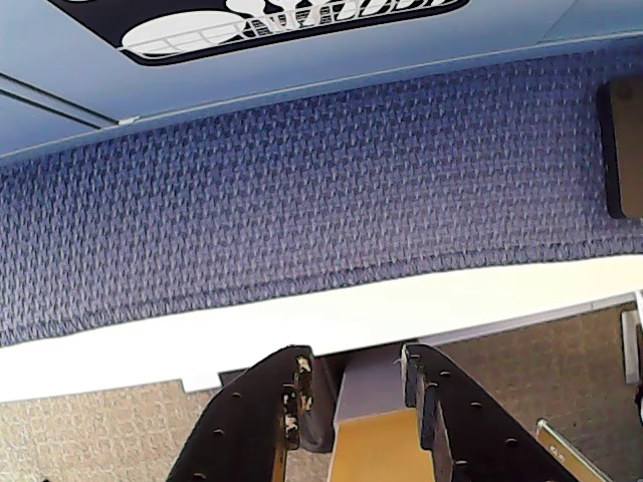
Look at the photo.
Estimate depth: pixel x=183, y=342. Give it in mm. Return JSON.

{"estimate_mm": 434}

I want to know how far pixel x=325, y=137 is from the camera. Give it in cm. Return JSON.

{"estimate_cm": 39.4}

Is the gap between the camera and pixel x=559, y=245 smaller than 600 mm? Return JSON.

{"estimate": true}

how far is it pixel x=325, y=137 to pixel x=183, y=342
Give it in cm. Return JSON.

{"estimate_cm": 16.6}

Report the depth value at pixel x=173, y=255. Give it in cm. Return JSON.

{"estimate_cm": 40.4}

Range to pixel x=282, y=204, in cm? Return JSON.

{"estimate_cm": 39.9}

